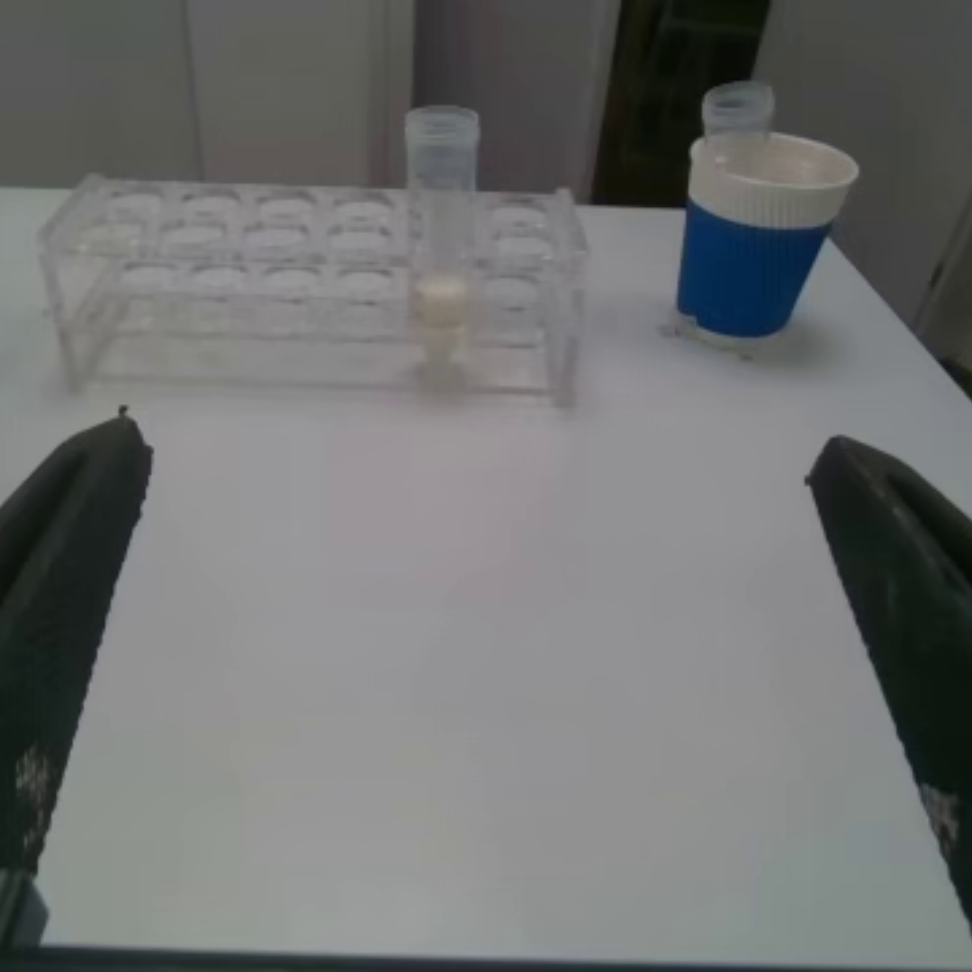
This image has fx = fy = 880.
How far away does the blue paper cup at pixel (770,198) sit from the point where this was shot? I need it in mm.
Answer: Around 397 millimeters.
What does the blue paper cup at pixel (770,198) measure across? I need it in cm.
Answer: Around 6 centimeters.
